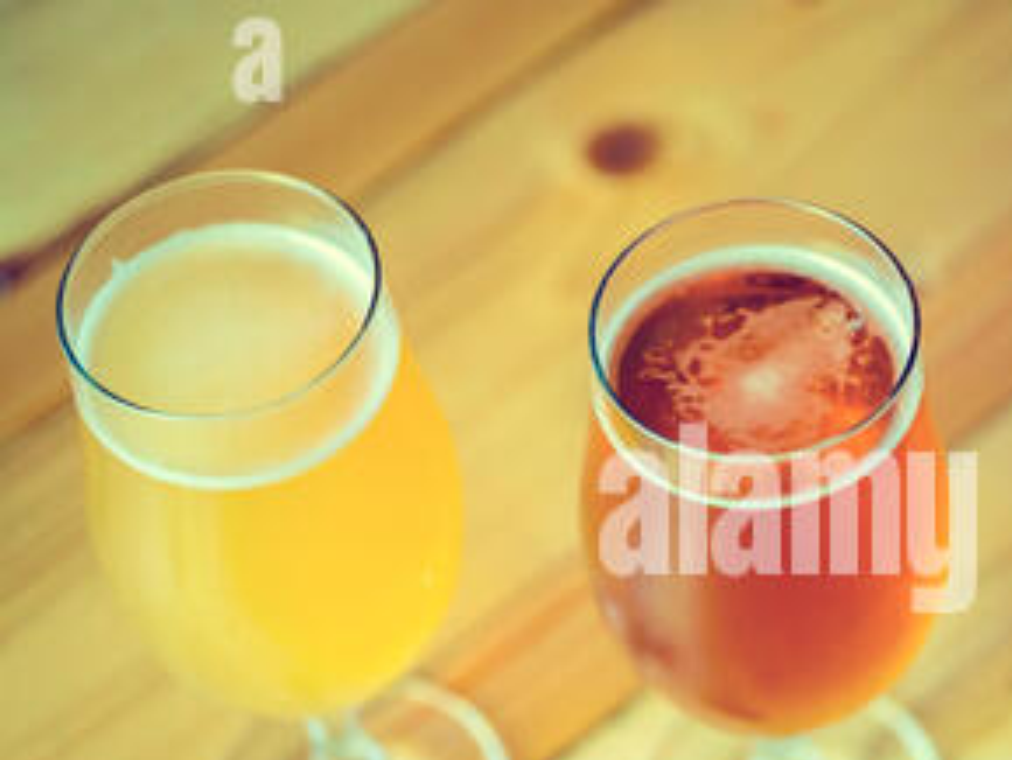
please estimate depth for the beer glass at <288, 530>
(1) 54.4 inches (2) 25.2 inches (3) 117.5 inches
2
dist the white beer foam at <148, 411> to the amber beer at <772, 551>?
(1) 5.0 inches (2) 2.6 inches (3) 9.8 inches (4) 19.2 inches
1
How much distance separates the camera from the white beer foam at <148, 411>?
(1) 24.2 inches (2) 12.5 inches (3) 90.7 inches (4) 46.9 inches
1
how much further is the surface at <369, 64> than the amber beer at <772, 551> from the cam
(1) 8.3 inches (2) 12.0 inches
1
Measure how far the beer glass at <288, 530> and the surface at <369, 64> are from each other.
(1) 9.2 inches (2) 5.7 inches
1
